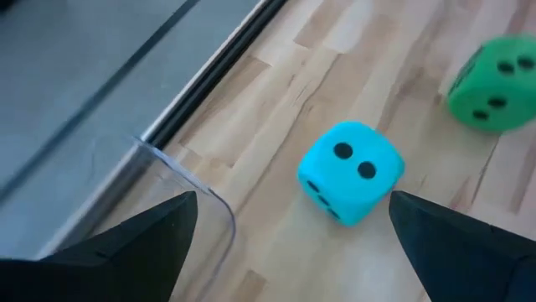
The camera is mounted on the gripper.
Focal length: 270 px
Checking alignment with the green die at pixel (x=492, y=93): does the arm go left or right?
right
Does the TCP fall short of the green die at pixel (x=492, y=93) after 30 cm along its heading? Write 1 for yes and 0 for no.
0
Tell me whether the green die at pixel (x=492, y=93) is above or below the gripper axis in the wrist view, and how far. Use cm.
up 1.8 cm
